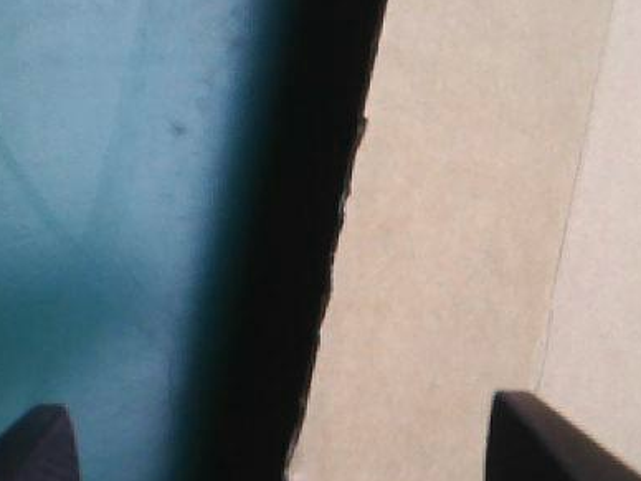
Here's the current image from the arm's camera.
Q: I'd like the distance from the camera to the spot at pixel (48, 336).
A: I'd estimate 15.3 cm.
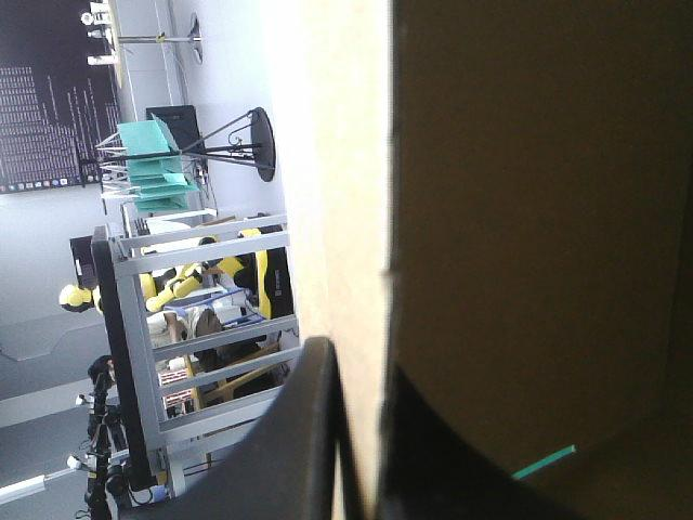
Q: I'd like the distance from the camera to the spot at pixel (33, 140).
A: I'd estimate 462.1 cm.
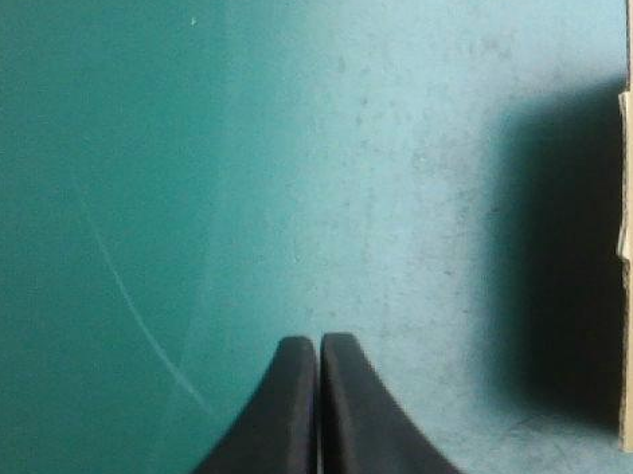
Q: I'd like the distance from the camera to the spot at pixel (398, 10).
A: I'd estimate 29.9 cm.
